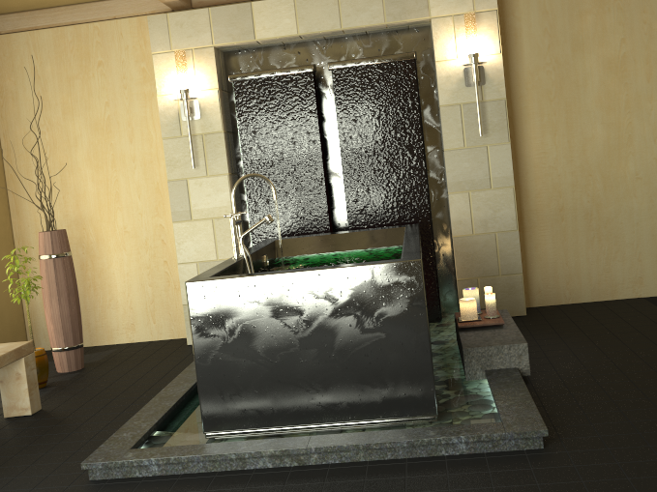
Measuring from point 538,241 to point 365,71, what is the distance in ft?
5.89

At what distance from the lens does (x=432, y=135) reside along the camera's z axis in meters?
6.34

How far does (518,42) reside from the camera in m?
6.24

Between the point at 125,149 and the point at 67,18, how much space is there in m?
1.09

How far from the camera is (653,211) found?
6.26 m

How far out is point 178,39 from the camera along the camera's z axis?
20.2ft

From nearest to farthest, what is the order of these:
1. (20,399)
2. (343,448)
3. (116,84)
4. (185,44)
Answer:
1. (343,448)
2. (20,399)
3. (185,44)
4. (116,84)

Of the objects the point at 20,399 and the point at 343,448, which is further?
the point at 20,399

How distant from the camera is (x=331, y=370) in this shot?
3837 millimetres

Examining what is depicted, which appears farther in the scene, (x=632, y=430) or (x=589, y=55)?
(x=589, y=55)

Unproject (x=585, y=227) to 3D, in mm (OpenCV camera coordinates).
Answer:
(1893, -136, 6323)

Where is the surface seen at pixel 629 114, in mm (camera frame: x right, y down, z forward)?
(2178, -953, 6213)

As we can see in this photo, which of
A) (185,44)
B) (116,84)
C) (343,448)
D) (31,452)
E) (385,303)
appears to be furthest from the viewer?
(116,84)

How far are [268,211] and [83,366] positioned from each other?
1696 millimetres

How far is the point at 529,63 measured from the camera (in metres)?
6.25

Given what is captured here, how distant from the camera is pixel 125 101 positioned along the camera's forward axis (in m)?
6.57

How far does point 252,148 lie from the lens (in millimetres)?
6201

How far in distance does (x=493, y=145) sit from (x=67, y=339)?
324 centimetres

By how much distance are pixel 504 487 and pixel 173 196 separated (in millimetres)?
3870

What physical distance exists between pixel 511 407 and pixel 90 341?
408 cm

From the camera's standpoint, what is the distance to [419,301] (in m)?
3.77

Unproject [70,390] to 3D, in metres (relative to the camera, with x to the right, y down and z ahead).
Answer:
(-1.60, 0.90, 5.33)

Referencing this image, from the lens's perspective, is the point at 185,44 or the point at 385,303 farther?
the point at 185,44
